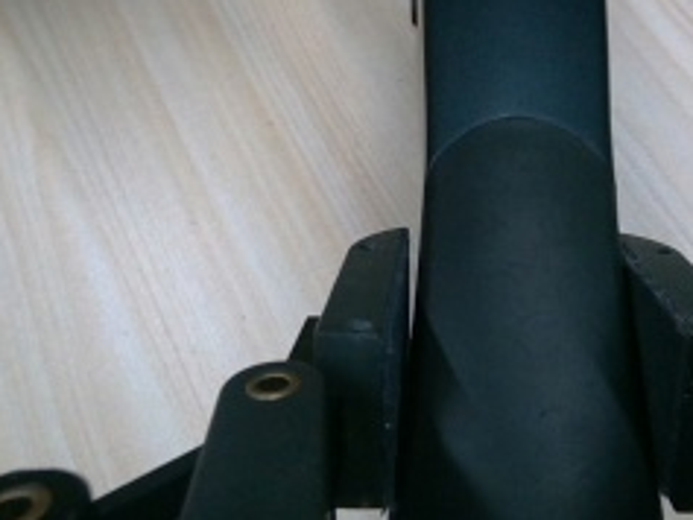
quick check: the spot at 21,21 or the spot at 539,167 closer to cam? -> the spot at 539,167
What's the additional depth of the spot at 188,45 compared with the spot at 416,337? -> around 5.1 in
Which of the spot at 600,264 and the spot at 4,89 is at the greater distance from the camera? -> the spot at 4,89
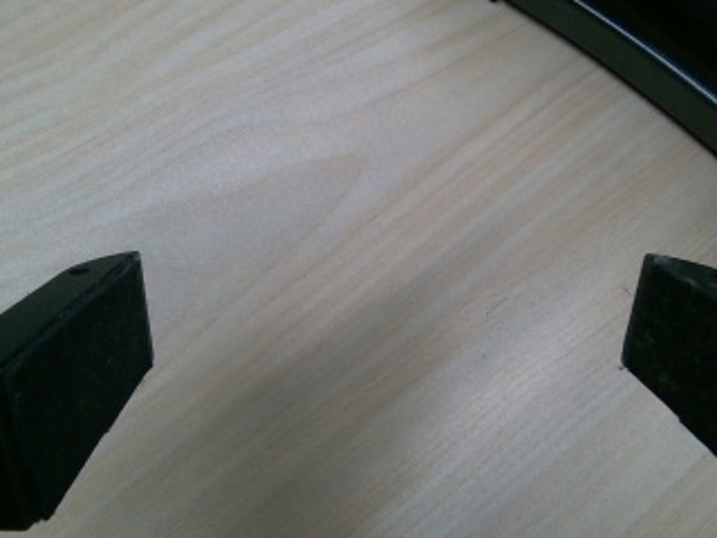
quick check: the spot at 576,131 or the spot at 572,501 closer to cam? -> the spot at 572,501
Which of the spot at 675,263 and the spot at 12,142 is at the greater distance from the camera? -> the spot at 12,142
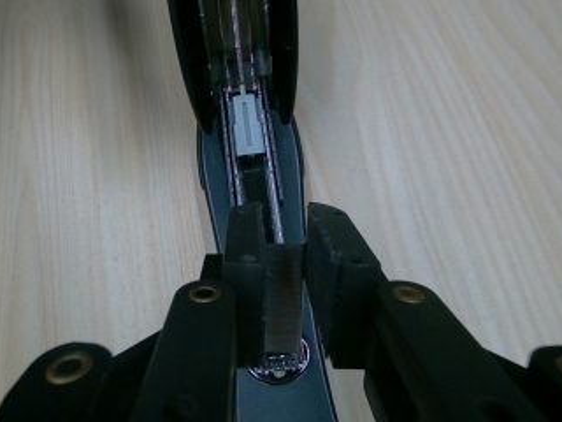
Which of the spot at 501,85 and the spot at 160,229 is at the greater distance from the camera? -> the spot at 501,85
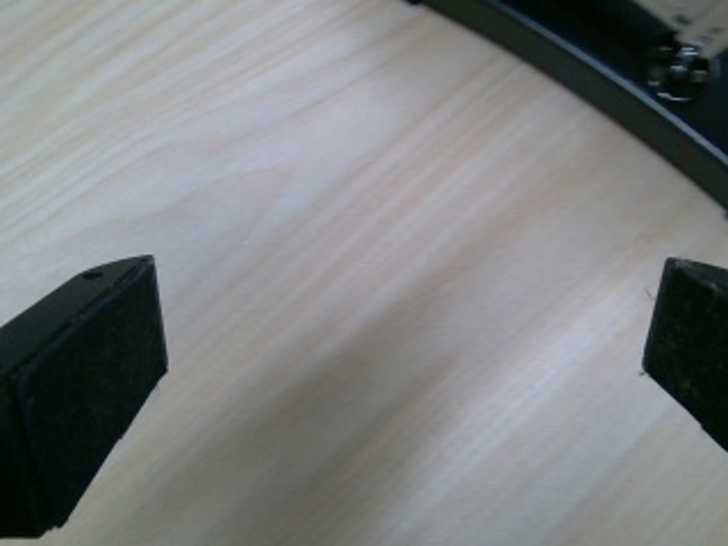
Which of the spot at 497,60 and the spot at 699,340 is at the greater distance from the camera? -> the spot at 497,60
